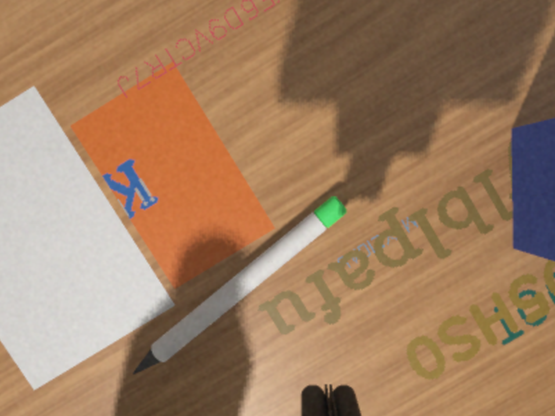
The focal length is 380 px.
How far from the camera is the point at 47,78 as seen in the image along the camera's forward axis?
17.8 cm

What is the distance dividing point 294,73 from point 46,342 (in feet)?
0.57

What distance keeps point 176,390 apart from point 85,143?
0.414 feet

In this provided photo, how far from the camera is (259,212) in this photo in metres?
0.18

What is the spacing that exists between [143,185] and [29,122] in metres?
0.06

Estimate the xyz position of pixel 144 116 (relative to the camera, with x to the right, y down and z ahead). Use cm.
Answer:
(-6.1, -4.2, 17.8)

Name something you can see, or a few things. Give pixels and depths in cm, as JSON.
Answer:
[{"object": "pen", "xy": [244, 282], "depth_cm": 17.1}]

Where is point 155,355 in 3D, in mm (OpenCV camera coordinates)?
(-55, 67, 175)

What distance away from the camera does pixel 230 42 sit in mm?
173

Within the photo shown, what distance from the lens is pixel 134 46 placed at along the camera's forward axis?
176 millimetres

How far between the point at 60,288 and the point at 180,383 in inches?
2.90

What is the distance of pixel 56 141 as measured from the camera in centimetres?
18.0

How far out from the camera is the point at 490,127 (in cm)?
17.1

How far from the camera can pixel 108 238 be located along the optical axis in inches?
7.18

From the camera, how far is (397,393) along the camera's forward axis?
18.2cm
